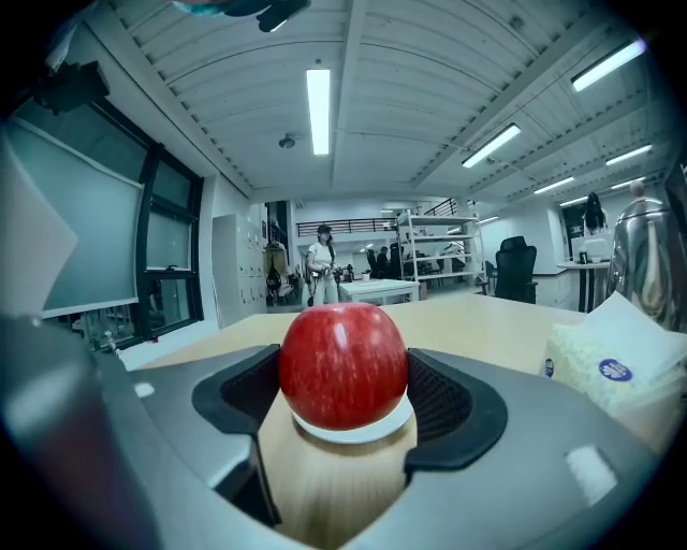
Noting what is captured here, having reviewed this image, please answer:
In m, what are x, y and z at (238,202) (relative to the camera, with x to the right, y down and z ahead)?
(-2.016, -1.230, 2.572)

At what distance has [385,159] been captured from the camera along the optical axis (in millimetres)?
2494

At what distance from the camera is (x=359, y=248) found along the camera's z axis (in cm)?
532.6

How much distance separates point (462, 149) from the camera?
2030 mm

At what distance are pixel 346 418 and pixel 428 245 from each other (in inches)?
151.21

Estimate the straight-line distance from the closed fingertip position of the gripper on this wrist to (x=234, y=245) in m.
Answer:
2.325

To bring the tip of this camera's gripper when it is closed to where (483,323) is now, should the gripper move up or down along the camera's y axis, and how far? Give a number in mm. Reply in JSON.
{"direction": "down", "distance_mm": 80}

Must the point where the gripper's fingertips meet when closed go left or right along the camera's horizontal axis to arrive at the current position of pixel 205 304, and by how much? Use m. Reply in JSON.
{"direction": "left", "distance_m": 1.945}

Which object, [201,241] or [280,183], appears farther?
[280,183]

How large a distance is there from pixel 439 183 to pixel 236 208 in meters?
4.339

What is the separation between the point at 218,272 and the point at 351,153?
8.752 ft

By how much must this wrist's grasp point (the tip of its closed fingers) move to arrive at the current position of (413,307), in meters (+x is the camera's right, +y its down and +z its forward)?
(0.245, 0.087, 0.441)

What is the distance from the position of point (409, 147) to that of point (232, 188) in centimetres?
305.9

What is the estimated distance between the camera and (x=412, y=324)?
0.397 metres

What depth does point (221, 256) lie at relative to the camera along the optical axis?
1.853 meters

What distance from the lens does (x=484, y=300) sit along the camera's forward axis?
0.487m

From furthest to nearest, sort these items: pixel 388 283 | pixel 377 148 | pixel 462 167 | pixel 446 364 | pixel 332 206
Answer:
pixel 332 206, pixel 462 167, pixel 377 148, pixel 388 283, pixel 446 364

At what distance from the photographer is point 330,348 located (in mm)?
65

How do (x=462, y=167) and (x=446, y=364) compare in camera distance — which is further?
(x=462, y=167)

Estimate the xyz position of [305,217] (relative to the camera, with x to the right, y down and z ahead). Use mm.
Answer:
(-1224, -1497, 4555)

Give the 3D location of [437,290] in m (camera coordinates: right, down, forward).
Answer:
(2.005, 0.489, 3.322)

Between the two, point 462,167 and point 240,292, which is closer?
point 240,292

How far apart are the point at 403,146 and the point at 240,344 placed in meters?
3.036

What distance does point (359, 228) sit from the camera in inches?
186.50

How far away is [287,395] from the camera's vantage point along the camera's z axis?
7.0cm

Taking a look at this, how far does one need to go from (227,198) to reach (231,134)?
1017 millimetres

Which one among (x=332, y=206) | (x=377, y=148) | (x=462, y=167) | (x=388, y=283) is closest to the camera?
(x=388, y=283)
